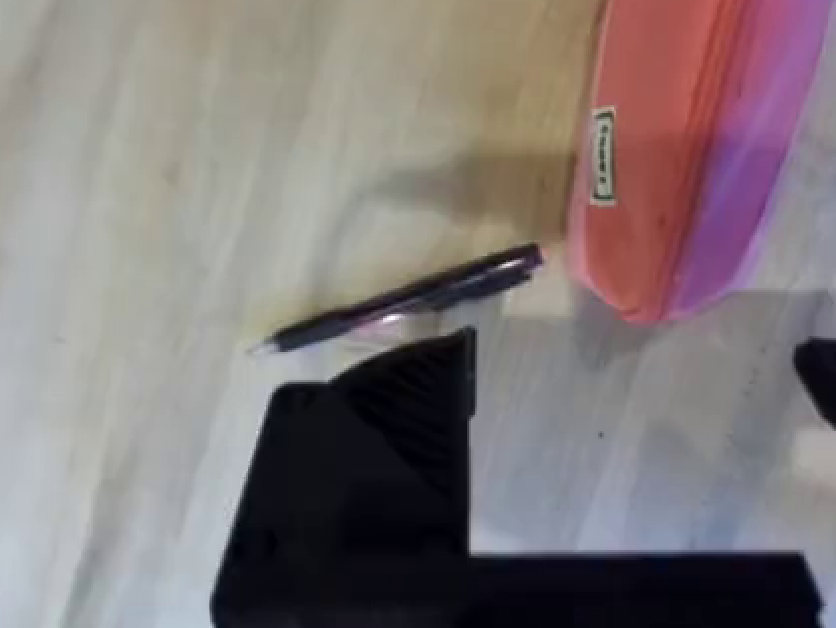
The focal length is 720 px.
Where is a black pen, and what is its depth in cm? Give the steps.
Pixel: (406, 305)
Opposite edges: (268, 347), (542, 259)
Apparent span = √((542 − 268)² + (347 − 259)²) = 288 px
Actual span ≈ 13.4 cm
Distance = focal length × actual span ÷ apparent span = 720 × 13.4 ÷ 288 = 33.5 cm
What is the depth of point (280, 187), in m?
0.34
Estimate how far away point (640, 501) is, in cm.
32.7
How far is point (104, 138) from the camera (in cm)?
34.9
